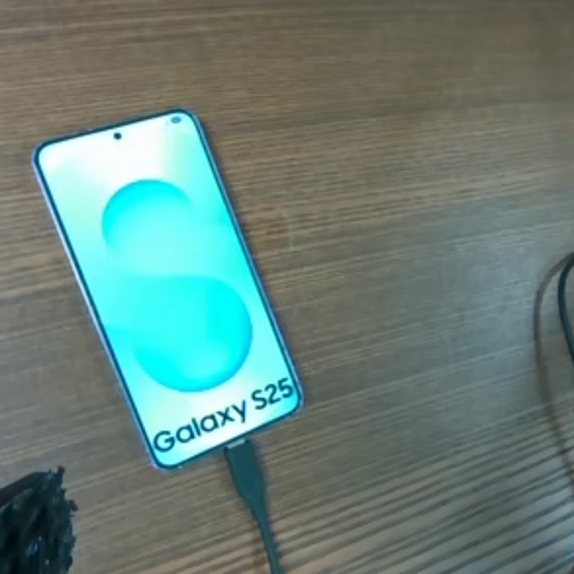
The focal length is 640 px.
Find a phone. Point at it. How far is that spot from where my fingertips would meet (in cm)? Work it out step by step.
Where the fingertips would meet: pixel (371, 510), depth ≈ 9.5 cm
Phone: pixel (130, 175), depth ≈ 26.9 cm
Forward = object depth − fingertip depth = 26.9 − 9.5 = 17.4 cm
Right of the fingertips ≈ -10.4 cm
Down from the fingertips ≈ -8.1 cm
Total distance = √(forward² + right² + down²) = √(17.4² + (-10.4)² + (-8.1)²) = 21.8 cm
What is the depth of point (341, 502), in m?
0.302
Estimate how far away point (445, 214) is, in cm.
33.8
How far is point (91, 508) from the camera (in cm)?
25.9
